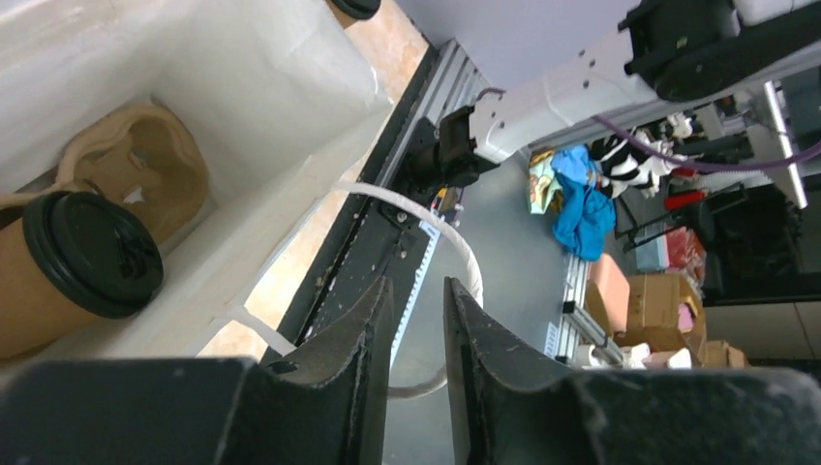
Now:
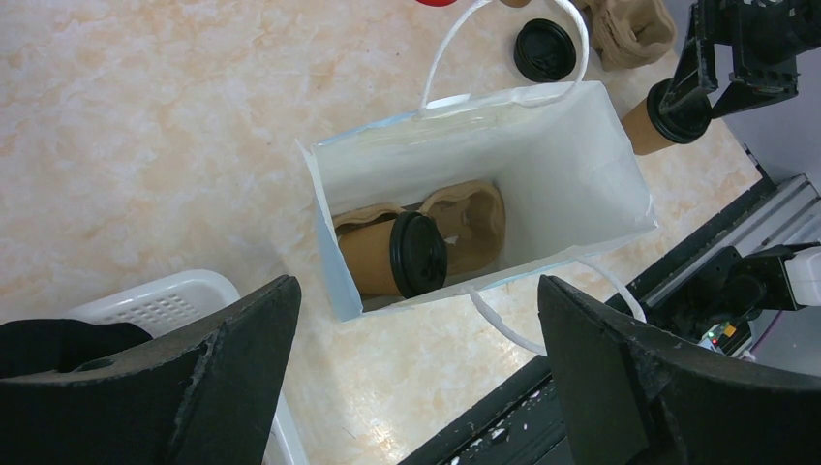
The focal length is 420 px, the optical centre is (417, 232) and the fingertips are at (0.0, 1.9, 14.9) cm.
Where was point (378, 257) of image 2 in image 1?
[23, 290]
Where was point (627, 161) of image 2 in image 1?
[331, 29]
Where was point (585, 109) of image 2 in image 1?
out of view
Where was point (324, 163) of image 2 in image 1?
out of view
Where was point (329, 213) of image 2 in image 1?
out of view
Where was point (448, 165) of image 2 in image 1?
[69, 101]
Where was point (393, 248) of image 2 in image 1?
[47, 264]
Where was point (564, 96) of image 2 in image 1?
out of view
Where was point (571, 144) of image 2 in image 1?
[246, 22]
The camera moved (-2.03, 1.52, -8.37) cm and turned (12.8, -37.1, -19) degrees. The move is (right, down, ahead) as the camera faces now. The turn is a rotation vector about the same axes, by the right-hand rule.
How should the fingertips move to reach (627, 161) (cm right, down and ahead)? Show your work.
Match in image 1: (331, 29)
Lens distortion: small
Without the rotation = (331, 29) rotated by (-12.8, 37.1, 19) degrees = (671, 149)
Disparity in x = 671 - 627 = 44 px
Pixels from centre = 671 - 417 = 254 px
Depth = (focal length * move right - pixels from centre * move ahead) / disparity = (420 * (-2.03) - 254 * (-8.37)) / 44 = (-852.6 - (-2125.98)) / 44 = 1273.38 / 44 = 28.9 cm
Right of the camera: about 14.6 cm
Down from the camera: about -5.0 cm
Offset = (right, down, depth) - fingertips = (14.6, -5.0, 28.9) - (0.0, 1.9, 14.9) = (14.6, -6.9, 14.0) cm
Between the fingers? no
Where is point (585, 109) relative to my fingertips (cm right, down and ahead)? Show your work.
Match in image 1: out of view, so can't triangulate
Depth: about 31.5 cm
Right of the camera = (x - centre x) * depth / focal length = (585 - 417) * 31.5 / 420 = 12.6 cm
Down from the camera = (y - centre y) * depth / focal length = (109 - 232) * 31.5 / 420 = -9.2 cm
Offset = (right, down, depth) - fingertips = (12.6, -9.2, 31.5) - (0.0, 1.9, 14.9) = (12.6, -11.1, 16.6) cm
Between the fingers? no
